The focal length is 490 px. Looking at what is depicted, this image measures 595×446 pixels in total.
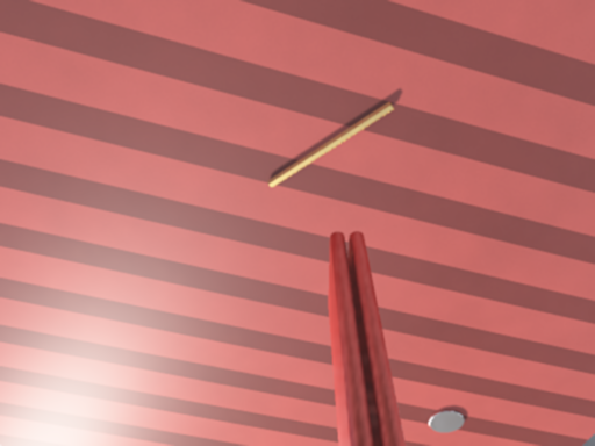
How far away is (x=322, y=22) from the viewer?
0.549ft

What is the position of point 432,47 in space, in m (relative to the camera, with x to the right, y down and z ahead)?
(0.048, -0.062, 0.171)

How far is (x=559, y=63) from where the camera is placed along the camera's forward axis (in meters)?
0.173

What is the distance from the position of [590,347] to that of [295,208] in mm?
172

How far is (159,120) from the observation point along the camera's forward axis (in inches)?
7.37

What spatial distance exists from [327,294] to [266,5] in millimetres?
130

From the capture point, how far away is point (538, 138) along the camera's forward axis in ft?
0.619

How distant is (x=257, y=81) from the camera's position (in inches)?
7.03

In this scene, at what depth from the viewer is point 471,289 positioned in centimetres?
23.0

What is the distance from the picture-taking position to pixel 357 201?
0.673 feet

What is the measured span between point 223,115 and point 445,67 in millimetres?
83

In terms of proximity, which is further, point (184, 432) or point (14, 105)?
point (184, 432)

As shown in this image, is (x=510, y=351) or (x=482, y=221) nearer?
(x=482, y=221)

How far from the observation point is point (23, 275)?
230 mm

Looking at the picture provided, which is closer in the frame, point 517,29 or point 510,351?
point 517,29

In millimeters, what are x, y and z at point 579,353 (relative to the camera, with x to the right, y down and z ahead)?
(146, 68, 252)

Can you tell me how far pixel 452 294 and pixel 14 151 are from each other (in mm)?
201

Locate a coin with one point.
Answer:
[446,421]
